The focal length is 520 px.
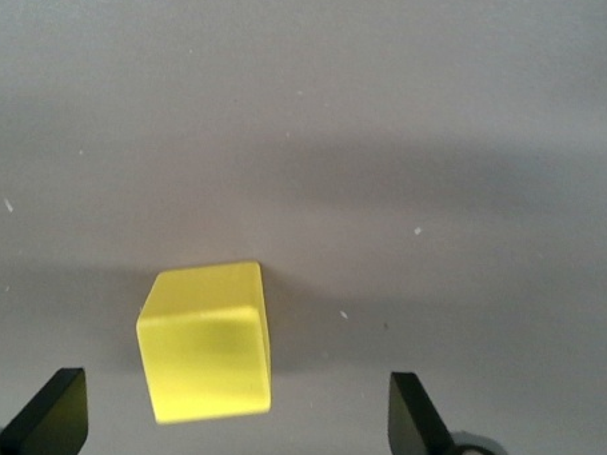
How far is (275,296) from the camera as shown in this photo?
0.255 meters

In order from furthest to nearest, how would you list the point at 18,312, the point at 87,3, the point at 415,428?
1. the point at 18,312
2. the point at 87,3
3. the point at 415,428

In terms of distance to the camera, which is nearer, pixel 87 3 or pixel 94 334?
pixel 87 3

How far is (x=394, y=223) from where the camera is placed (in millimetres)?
247

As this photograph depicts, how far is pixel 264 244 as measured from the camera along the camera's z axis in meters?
0.246

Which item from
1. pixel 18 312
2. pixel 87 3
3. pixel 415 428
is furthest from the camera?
pixel 18 312

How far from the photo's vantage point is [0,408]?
26.6cm

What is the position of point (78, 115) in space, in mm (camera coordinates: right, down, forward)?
(-99, -49, 219)

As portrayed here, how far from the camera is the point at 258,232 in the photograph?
24.3cm

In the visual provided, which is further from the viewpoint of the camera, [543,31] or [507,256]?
[507,256]

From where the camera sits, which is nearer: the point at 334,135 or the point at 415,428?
the point at 415,428

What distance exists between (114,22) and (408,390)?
180 mm

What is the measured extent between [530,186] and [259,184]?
0.126 meters

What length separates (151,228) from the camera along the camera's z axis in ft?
0.784

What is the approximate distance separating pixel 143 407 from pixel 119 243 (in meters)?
0.092

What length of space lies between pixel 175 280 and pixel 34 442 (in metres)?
0.122

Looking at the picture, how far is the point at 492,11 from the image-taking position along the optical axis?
0.217 metres

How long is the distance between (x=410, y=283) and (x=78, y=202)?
0.162 metres

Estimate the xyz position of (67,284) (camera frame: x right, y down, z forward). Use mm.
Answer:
(-114, 28, 245)

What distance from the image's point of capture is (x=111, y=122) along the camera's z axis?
221 millimetres

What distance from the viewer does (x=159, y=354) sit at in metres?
0.208

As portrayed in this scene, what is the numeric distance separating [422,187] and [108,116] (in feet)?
0.476

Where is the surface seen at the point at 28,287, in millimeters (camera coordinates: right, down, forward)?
(-133, 29, 244)
